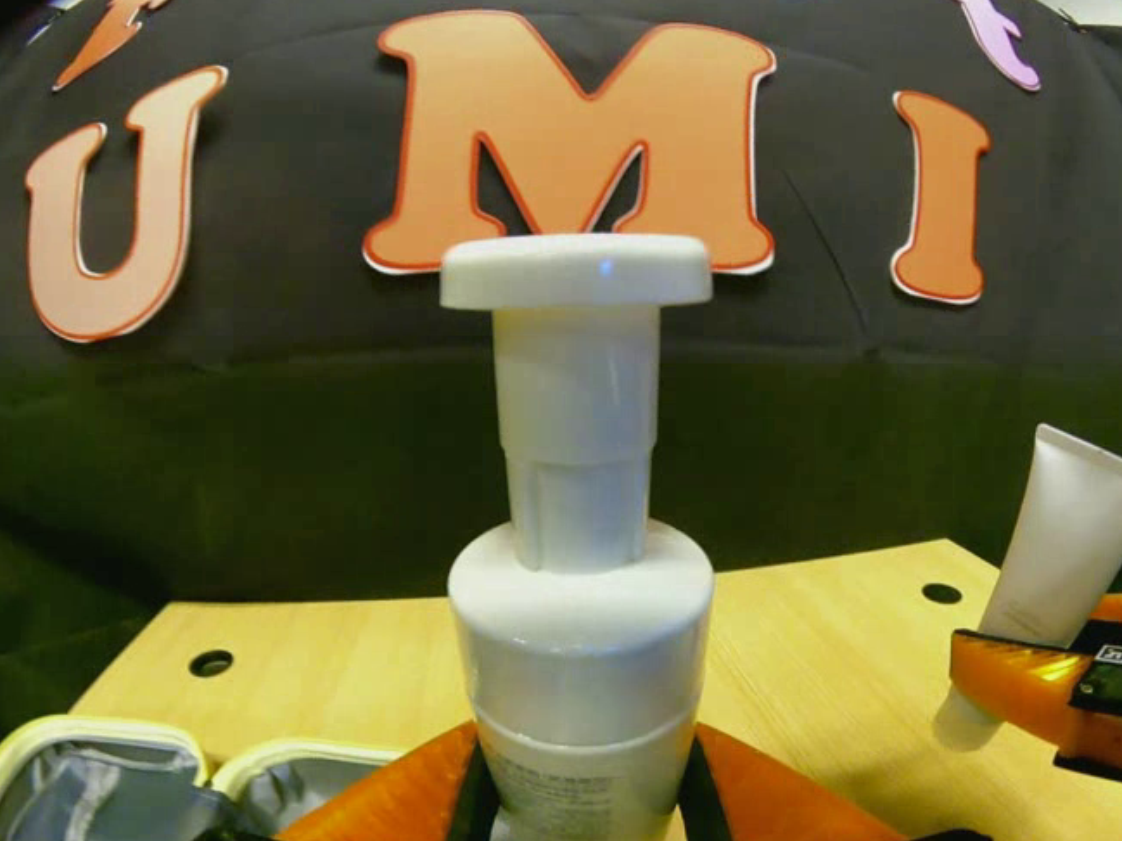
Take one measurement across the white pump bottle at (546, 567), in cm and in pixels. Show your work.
Physical span ≈ 4.6 cm
Opposite edges: (449, 569), (710, 566)
Span in pixels = √((710 − 449)² + (569 − 566)²) = 261 px
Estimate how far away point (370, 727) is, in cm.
44.2
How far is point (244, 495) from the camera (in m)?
0.526
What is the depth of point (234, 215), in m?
0.376
